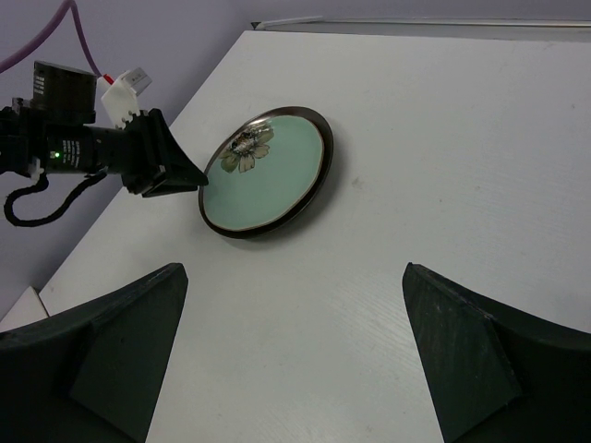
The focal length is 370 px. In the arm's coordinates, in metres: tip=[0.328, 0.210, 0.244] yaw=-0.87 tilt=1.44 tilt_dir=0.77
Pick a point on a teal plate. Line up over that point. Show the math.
Teal plate: at (268, 171)
Going straight down, the gripper lands at: (414, 371)
Error right in the image: about -0.153 m
Error up in the image: about 0.279 m
Image right, in the arm's axes = (cos(yaw), sin(yaw)) = (cos(-0.87), sin(-0.87)) = (0.645, -0.764)
Image up, in the arm's axes = (-sin(yaw), cos(yaw)) = (0.764, 0.645)
Move = error right * image right + error up * image up = -0.153 * (0.645, -0.764) + 0.279 * (0.764, 0.645) = (0.114, 0.297) m
Target = tip + move = (0.328, 0.210) + (0.114, 0.297) = (0.442, 0.507) m
Distance to move = sqrt(0.114^2 + 0.297^2) = 0.318 m
Lined up before the move (within 0.02 m)? 0.318 >= 0.02, so no
